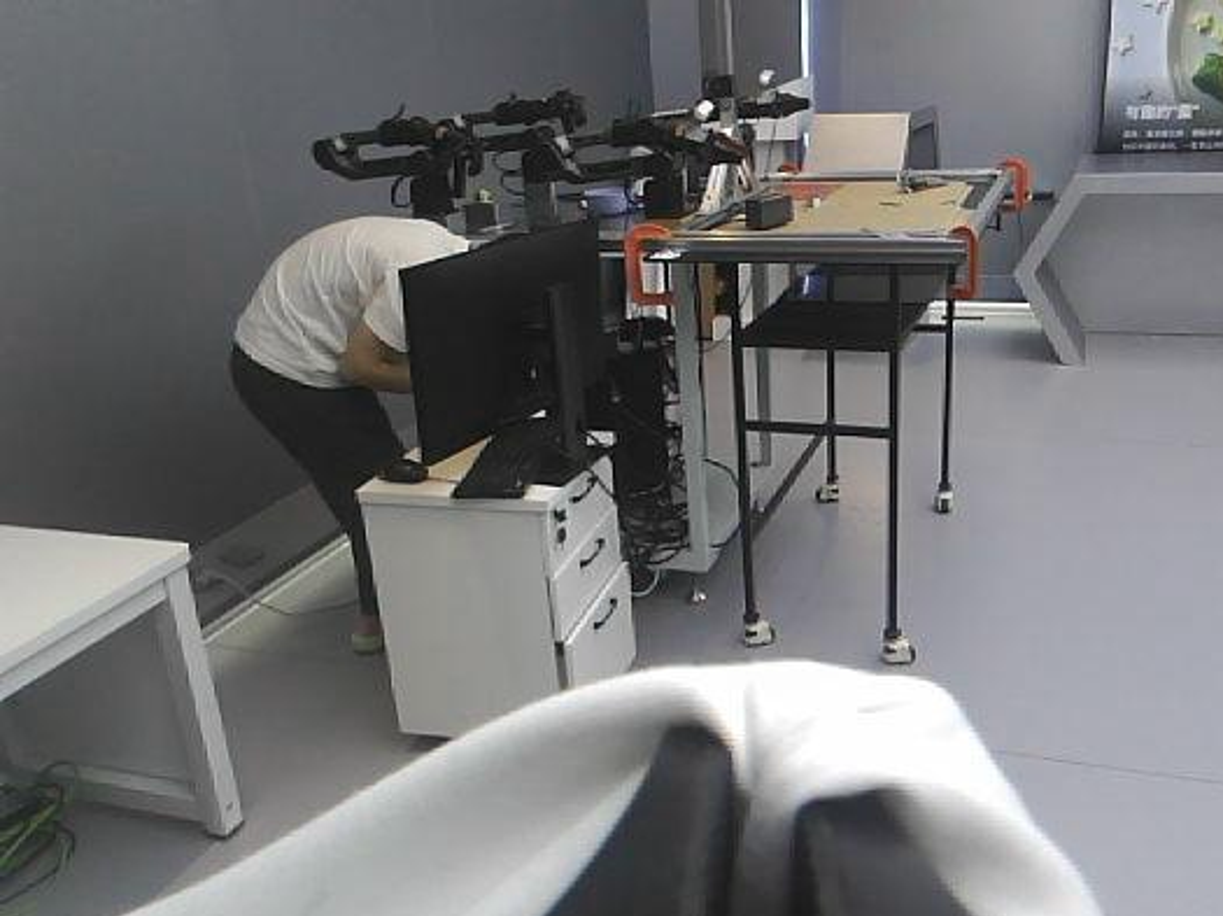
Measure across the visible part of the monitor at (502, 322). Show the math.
Actual size ≈ 36.8 cm
Endpoints: (498, 241), (509, 427)
Apparent size = √((509 - 498)² + (427 - 241)²) = 186 px
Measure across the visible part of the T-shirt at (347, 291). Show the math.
Actual size ≈ 36.9 cm
Endpoints: (297, 377), (392, 217)
Apparent size = √((392 - 297)² + (377 - 217)²) = 186 px
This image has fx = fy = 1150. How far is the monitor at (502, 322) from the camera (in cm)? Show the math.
Depth = focal length × actual size / apparent size = 1150 × 36.8 / 186 = 227.5 cm
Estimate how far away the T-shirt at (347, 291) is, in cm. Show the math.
Depth = focal length × actual size / apparent size = 1150 × 36.9 / 186 = 228.1 cm
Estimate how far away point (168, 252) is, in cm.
280.5
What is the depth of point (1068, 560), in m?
3.10
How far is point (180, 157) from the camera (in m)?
2.80
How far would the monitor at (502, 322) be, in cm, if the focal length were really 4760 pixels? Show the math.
Depth = focal length × actual size / apparent size = 4760 × 36.8 / 186 = 941.8 cm
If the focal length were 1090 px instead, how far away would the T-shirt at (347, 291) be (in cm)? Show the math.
Depth = focal length × actual size / apparent size = 1090 × 36.9 / 186 = 216.2 cm
